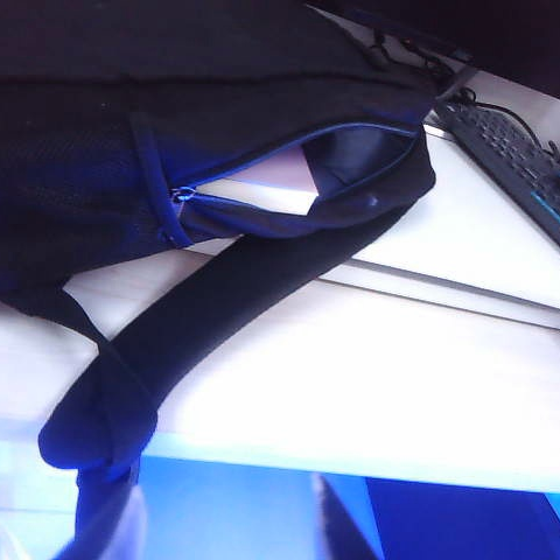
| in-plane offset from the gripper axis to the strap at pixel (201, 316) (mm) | left 44, then down 107 |
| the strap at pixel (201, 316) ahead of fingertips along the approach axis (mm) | 225 |
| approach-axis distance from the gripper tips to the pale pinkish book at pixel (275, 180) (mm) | 277 |
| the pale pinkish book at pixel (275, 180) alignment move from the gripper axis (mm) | right 4, then down 32 |
